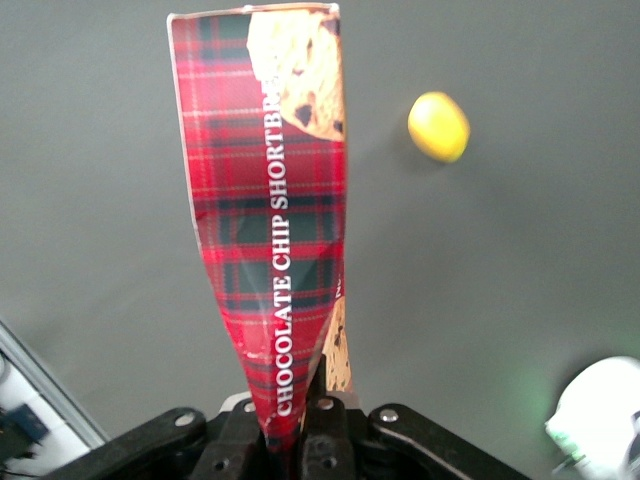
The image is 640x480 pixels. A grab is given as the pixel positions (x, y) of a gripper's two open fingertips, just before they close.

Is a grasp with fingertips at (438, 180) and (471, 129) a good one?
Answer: No

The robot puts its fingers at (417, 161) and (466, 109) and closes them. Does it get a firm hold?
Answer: Yes

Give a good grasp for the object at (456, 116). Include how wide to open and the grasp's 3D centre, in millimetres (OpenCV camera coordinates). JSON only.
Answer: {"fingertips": [[417, 152], [457, 106]], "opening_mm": 73, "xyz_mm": [141, -143, 479]}

